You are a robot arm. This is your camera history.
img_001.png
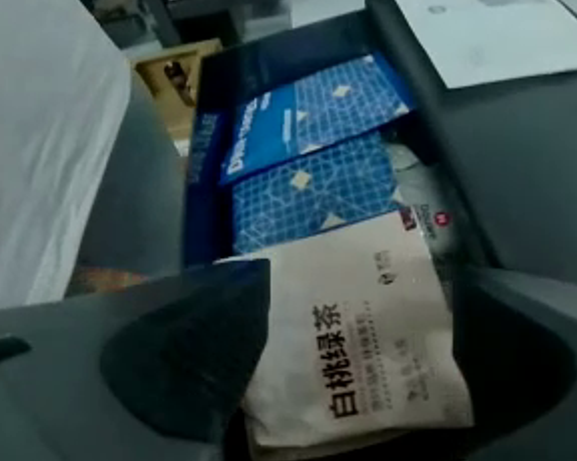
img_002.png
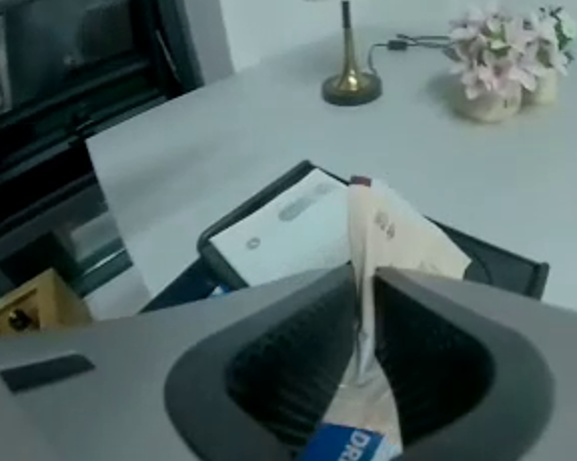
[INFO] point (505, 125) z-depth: 15.7 in
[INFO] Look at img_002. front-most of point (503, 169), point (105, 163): point (503, 169)
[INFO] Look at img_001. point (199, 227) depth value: 6.2 in
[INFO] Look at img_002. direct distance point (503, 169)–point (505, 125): 5.0 in
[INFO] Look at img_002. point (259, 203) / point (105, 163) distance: 17.1 in
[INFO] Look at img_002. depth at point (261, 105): 23.8 in
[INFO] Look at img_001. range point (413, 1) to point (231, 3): 40.6 in
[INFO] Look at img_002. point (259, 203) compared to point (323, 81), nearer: point (259, 203)
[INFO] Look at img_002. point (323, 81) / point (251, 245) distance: 21.0 in
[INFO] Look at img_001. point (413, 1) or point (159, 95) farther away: point (159, 95)
